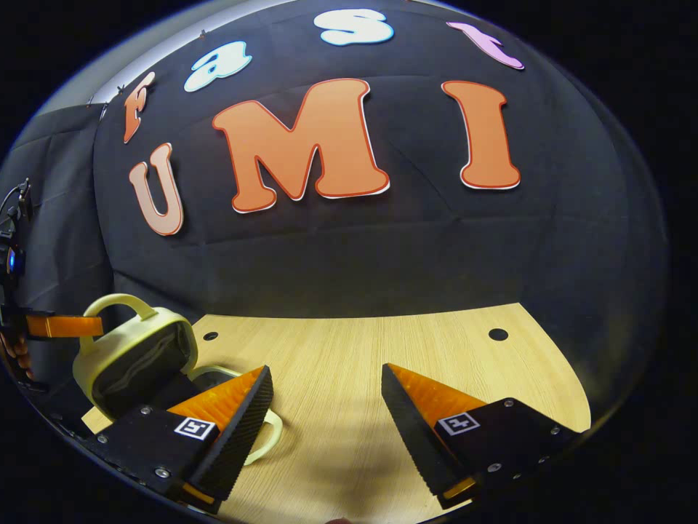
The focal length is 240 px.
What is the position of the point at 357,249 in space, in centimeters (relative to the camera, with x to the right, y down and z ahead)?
(1.9, -3.0, 51.2)

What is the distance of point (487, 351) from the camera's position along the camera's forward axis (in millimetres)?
427

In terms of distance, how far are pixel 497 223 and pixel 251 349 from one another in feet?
2.285

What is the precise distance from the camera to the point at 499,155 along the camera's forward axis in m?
0.362

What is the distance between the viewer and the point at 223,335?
1.950 feet

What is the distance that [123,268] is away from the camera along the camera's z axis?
611 millimetres

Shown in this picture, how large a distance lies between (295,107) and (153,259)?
688 millimetres

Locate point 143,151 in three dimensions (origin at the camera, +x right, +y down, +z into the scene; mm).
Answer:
(-609, -401, 417)

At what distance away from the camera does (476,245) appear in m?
0.477

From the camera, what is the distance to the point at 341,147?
0.396 m

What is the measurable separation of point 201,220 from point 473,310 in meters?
0.792

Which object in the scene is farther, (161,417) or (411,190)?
(411,190)

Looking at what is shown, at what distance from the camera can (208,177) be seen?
0.445 metres

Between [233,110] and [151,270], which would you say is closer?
[233,110]

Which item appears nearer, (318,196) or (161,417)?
(161,417)

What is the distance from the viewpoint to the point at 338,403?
1.183 feet

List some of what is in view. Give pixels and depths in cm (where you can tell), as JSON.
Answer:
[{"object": "lid", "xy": [133, 349]}, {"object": "tabletop", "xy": [362, 349], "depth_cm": 51.1}, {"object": "base handle", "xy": [264, 437], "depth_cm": 27.5}]

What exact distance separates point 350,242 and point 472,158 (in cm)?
33.8
